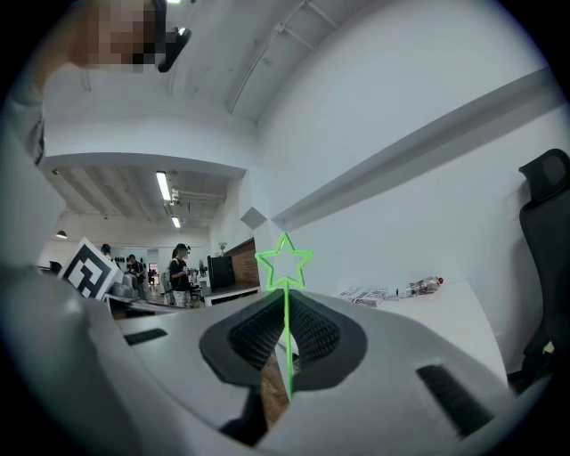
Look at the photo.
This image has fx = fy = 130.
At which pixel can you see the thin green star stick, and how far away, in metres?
285,264, 1.276 metres
